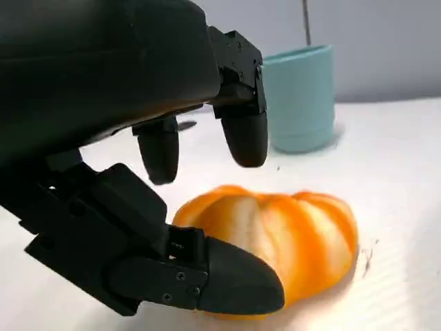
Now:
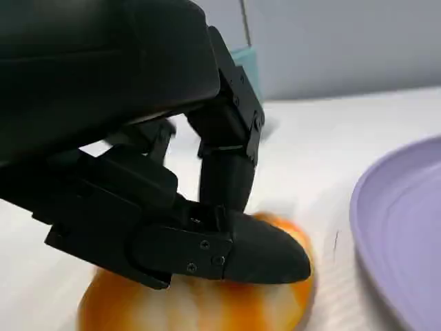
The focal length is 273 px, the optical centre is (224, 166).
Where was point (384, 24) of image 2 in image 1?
out of view
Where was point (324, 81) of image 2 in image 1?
[392, 82]
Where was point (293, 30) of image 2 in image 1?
[361, 28]
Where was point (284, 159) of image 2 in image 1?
[367, 168]
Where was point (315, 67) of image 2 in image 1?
[382, 67]
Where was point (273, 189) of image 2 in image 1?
[364, 202]
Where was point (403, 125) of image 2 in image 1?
out of view
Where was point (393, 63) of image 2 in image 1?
out of view
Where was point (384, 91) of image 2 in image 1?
out of view
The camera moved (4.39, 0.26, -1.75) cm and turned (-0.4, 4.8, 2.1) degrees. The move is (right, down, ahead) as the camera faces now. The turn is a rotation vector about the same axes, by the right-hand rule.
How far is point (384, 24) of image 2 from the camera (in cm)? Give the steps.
Same point in image 1: out of view, so can't triangulate
Depth ≈ 33.5 cm
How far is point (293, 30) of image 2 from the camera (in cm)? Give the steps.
Same point in image 1: (361, 28)
Lens distortion: small
With the camera's turn undone = (361, 28) rotated by (0.4, -4.8, -2.1) degrees = (329, 26)
Shift in x = 329 - 293 = 36 px
Pixels from centre = 329 - 224 = 105 px
Depth = (focal length × move right - pixels from centre × move ahead) / shift = (273 × 4.39 - 105 × (-1.75)) / 36 = (1198.47 - (-183.75)) / 36 = 1382.22 / 36 = 38.4 cm
